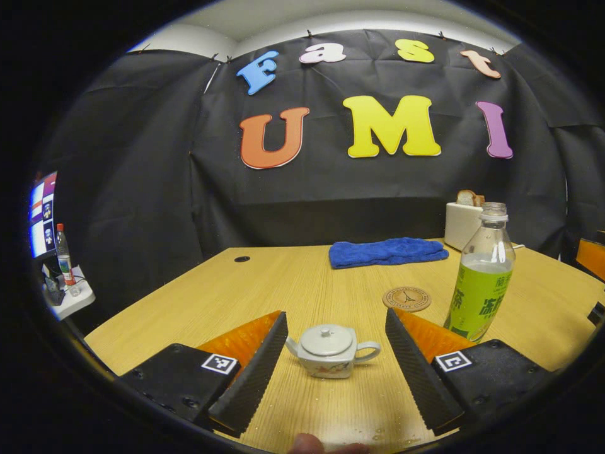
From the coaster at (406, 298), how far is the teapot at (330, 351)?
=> 0.223 m.
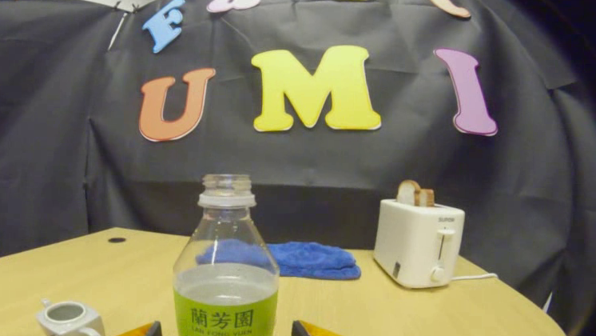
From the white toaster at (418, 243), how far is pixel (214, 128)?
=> 0.659 m.
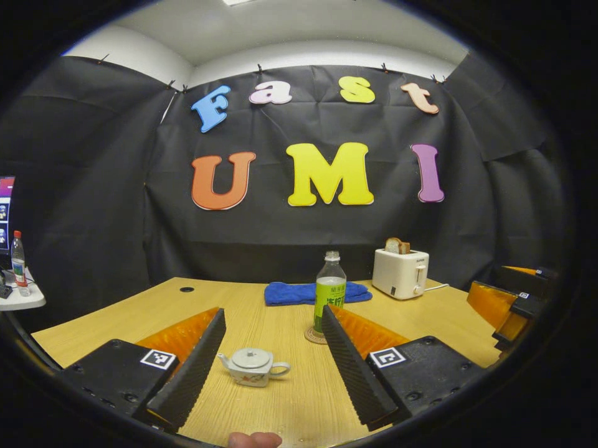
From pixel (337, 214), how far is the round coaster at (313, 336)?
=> 0.521 m.
